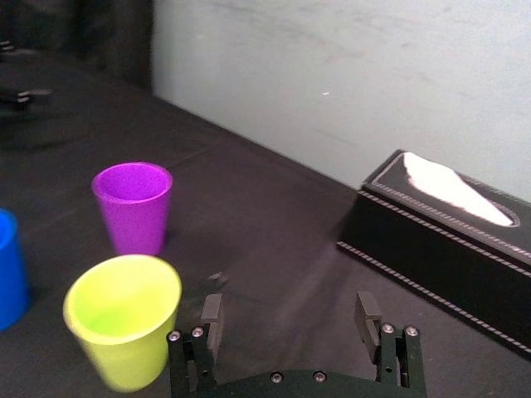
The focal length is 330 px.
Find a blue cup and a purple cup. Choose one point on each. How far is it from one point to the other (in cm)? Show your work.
Blue cup: at (7, 269), depth ≈ 22.2 cm
Purple cup: at (133, 208), depth ≈ 27.2 cm
Offset across the image ≈ 7.8 cm
Depth offset = 27.2 − 22.2 = 5.0 cm
Distance = √(offset across the image² + depth offset²) = √(7.8² + 5.0²) = 9.3 cm
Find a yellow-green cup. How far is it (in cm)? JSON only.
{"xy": [125, 318], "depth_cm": 24.0}
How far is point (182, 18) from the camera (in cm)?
89.1
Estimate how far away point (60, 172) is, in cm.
41.4
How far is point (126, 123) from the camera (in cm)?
55.2
